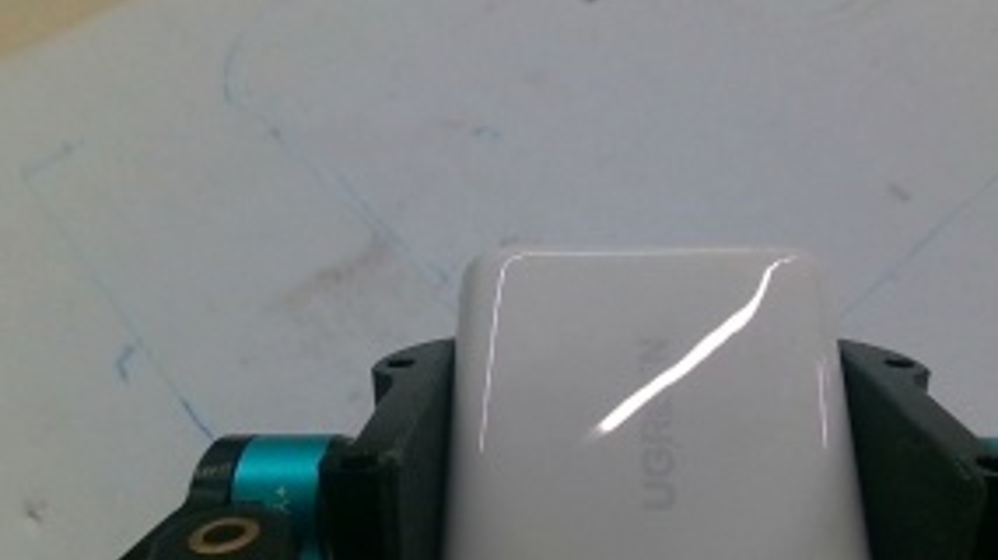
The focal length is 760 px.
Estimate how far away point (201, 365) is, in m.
0.155
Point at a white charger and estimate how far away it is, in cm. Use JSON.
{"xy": [660, 540], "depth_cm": 8.3}
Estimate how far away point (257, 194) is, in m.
0.178
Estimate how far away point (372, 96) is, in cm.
19.2
